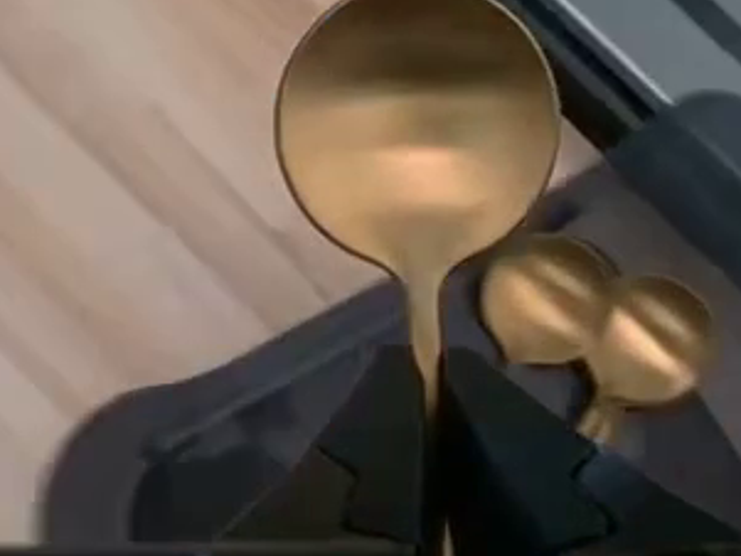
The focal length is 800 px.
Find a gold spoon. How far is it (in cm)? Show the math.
Location: (414, 99)
Edges: (276, 130), (503, 233)
Size in pixels = √((503 − 276)² + (233 − 130)²) = 249 px
True size ≈ 3.7 cm
Distance = focal length × true size / size in pixels = 800 × 3.7 / 249 = 11.9 cm
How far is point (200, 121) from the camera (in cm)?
26.1
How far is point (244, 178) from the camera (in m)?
0.258
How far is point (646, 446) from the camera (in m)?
0.258
